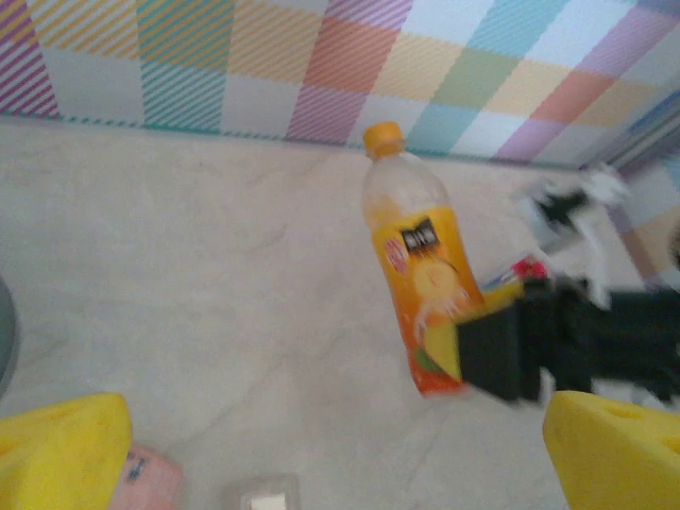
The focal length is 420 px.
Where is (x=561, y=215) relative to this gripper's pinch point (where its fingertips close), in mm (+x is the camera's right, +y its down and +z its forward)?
(125, -58, 137)

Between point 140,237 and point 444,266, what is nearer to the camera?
point 444,266

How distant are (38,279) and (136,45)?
24.5cm

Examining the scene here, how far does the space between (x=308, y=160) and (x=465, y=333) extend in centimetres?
36.0

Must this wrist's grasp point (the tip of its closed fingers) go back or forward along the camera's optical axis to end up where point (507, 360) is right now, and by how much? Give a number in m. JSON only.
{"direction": "forward", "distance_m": 0.136}

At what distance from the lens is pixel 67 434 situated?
7.3 cm

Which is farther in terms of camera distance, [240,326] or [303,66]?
[303,66]

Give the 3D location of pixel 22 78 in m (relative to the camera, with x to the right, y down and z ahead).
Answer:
(-0.317, -0.182, 0.421)

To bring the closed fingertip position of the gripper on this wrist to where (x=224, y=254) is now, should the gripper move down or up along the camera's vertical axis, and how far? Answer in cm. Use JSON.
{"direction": "up", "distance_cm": 3.7}

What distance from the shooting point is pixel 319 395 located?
16.05 inches

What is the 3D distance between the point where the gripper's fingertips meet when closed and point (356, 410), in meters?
0.342

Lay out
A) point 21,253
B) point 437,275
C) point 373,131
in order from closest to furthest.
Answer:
point 437,275
point 373,131
point 21,253

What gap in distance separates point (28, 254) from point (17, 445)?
1.278 feet

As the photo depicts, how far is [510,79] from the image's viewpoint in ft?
1.776

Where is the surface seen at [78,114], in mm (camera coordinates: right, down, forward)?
(-291, -162, 470)

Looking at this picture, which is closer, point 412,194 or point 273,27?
point 412,194

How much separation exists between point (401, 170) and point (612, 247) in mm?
549

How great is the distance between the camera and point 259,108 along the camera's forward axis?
1.682ft

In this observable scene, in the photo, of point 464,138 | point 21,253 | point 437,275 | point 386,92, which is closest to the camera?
point 437,275

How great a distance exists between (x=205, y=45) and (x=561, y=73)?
1.488 ft

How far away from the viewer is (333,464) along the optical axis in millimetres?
382

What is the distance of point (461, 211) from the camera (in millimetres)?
590

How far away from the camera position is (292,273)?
46.0 centimetres

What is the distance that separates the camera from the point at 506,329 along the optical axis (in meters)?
0.229

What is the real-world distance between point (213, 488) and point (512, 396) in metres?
0.257

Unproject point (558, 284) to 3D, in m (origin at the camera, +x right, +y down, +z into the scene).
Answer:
(0.132, 0.016, 0.244)

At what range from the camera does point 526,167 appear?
0.726 meters
